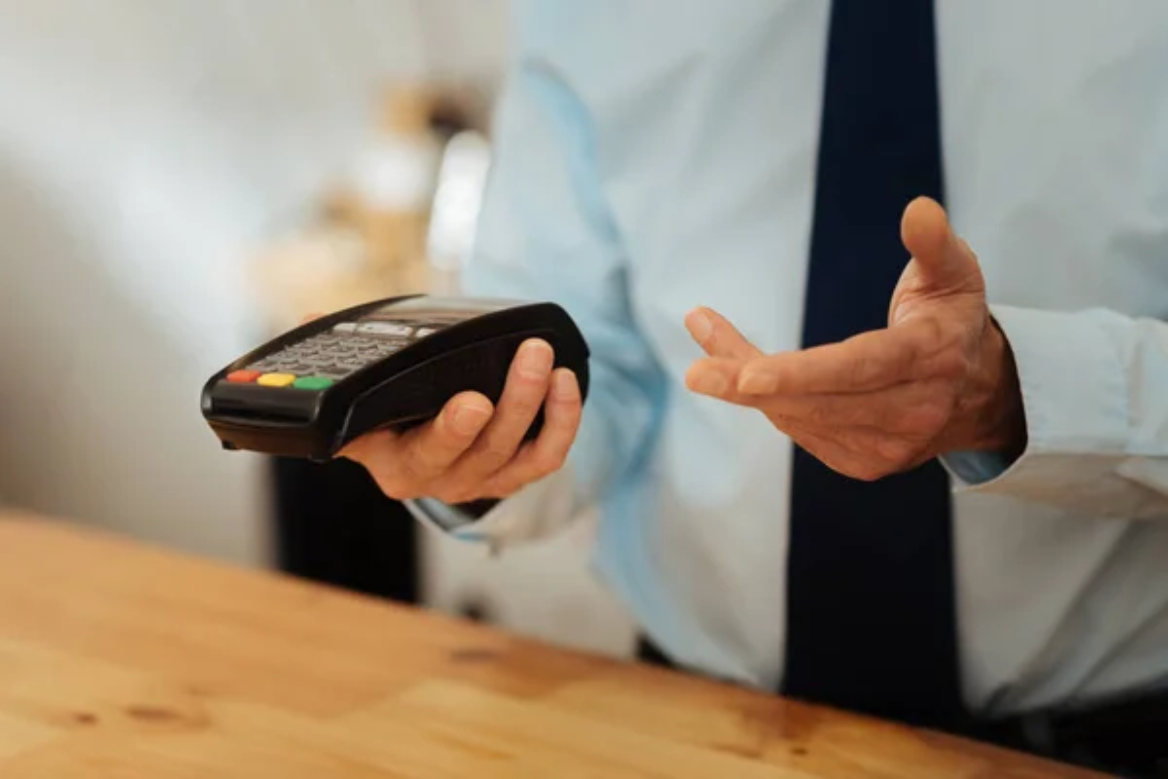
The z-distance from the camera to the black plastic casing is 91.4 centimetres.
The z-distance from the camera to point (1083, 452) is 95.4 centimetres.
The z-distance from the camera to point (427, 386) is 93.5 centimetres.
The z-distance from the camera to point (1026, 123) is 108.5 centimetres.
